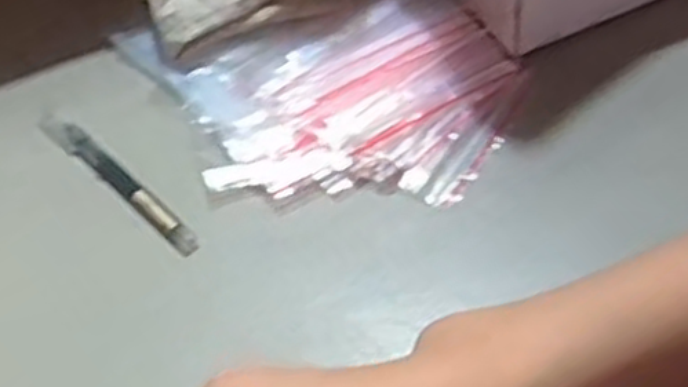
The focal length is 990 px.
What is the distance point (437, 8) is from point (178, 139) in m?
0.18

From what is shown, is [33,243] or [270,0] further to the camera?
[270,0]

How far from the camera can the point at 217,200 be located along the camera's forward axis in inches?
21.33

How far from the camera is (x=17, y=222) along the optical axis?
1.822ft

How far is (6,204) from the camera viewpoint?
0.56m

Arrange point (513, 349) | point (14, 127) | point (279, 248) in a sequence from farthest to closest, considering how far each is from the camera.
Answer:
point (14, 127)
point (279, 248)
point (513, 349)

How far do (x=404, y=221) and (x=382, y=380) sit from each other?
226mm

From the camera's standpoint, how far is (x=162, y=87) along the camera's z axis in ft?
1.98

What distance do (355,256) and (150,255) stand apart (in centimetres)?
10.8

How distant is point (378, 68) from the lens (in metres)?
0.57

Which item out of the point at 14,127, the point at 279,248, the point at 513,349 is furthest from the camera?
the point at 14,127

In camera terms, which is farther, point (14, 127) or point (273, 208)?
point (14, 127)

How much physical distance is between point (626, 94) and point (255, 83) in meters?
0.23

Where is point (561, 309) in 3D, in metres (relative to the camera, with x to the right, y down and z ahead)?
(0.076, 0.040, 0.340)

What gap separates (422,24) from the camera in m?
0.60

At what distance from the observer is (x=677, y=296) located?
0.34 meters

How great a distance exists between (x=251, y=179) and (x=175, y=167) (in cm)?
4.6

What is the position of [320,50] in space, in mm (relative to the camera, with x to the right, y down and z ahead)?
(-13, -85, 598)

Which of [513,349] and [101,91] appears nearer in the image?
[513,349]

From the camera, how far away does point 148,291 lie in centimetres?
52.3

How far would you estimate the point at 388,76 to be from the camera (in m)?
0.57

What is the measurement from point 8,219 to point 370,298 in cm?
20.6

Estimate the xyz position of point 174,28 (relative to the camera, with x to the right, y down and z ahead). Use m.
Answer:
(-0.097, -0.095, 0.591)
